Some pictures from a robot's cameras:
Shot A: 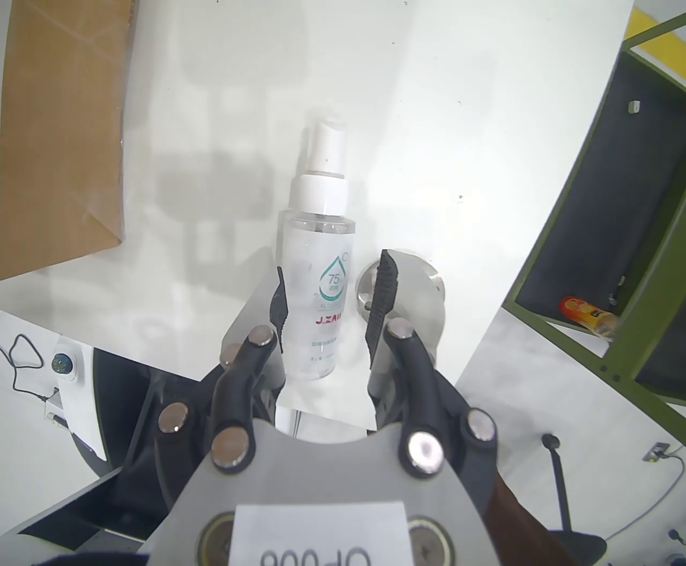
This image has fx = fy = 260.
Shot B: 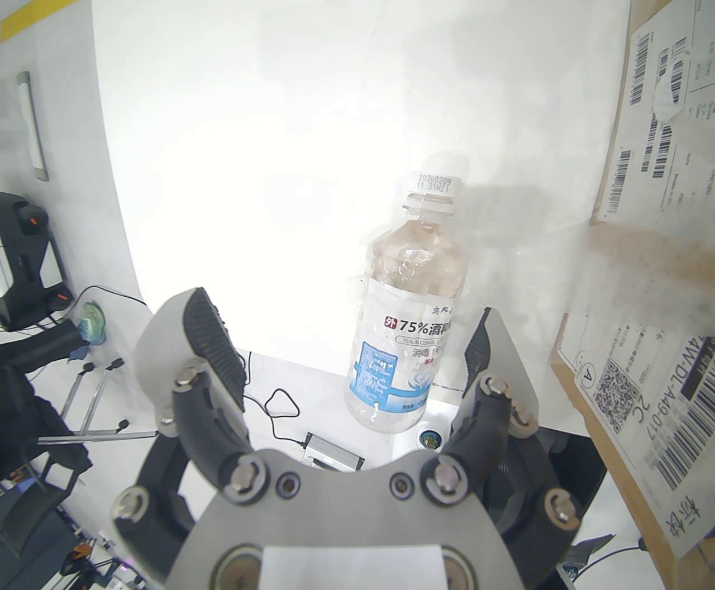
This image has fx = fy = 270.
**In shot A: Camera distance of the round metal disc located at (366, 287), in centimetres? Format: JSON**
{"value_cm": 17.1}

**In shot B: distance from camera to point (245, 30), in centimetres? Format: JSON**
{"value_cm": 18.0}

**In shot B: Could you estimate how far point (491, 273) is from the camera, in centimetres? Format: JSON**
{"value_cm": 19.3}

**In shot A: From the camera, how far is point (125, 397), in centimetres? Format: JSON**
{"value_cm": 61.6}

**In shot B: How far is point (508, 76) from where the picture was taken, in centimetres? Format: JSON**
{"value_cm": 14.8}

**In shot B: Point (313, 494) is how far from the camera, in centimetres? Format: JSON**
{"value_cm": 5.6}

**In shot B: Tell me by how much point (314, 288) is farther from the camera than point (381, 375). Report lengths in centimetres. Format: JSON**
{"value_cm": 6.7}

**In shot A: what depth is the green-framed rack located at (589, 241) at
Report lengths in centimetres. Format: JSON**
{"value_cm": 60.8}

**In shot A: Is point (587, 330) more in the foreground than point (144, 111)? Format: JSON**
{"value": false}

